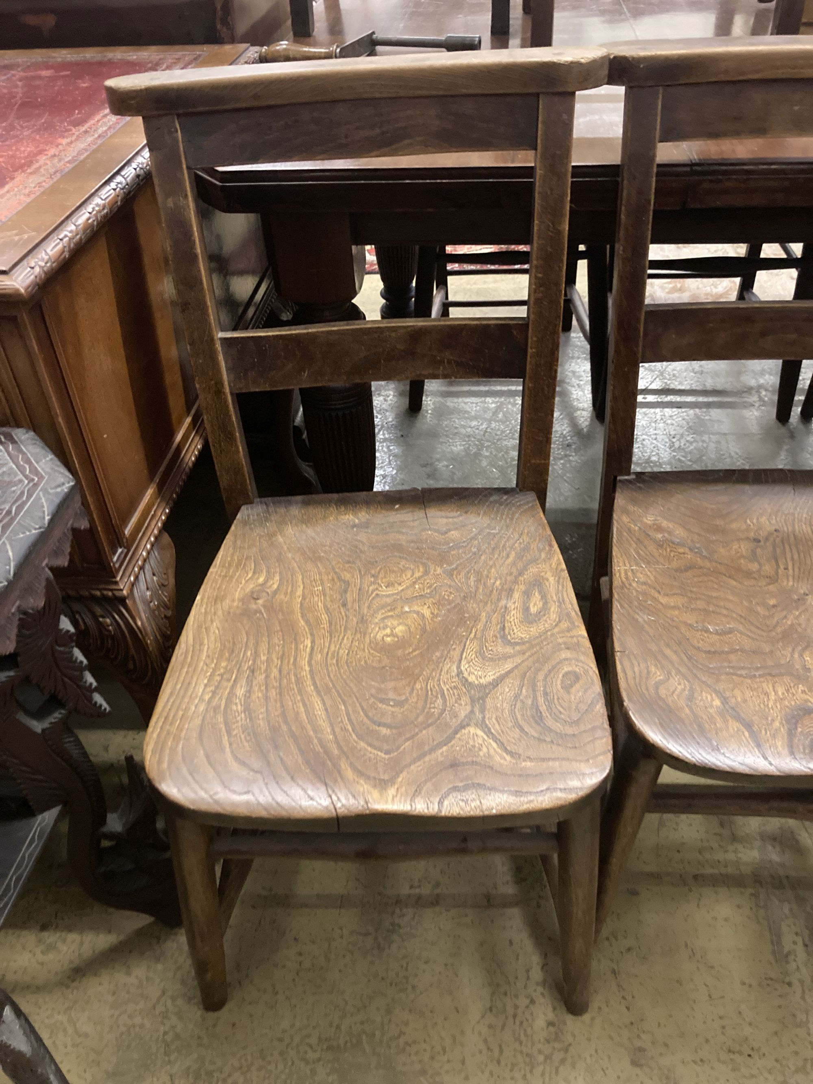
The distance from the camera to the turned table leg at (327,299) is 58.6 inches.
